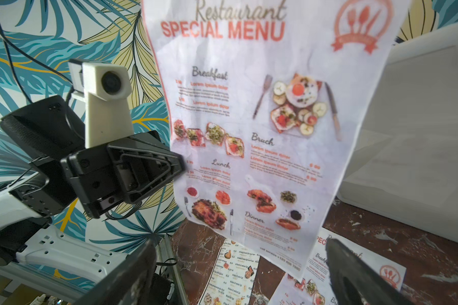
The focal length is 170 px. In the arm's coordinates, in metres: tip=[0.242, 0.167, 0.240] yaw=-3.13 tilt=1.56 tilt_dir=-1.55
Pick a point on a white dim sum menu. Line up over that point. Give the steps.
White dim sum menu: pixel (232, 272)
Going straight down, the gripper lands: below the picture
Error right in the picture: about -0.215 m
Error up in the picture: about 0.167 m
Picture right, in the arm's axes = (cos(yaw), sin(yaw)) = (cos(-3.13), sin(-3.13)) = (-1.000, -0.012)
Picture up, in the arm's axes = (-sin(yaw), cos(yaw)) = (0.012, -1.000)
Move = error right * picture right + error up * picture up = -0.215 * (-1.000, -0.012) + 0.167 * (0.012, -1.000) = (0.217, -0.164) m
Target = tip + move = (0.242, 0.167) + (0.217, -0.164) = (0.459, 0.003) m
Distance to move = sqrt(0.217^2 + (-0.164)^2) = 0.272 m
Lined up before the move (within 0.02 m)? 0.272 >= 0.02, so no
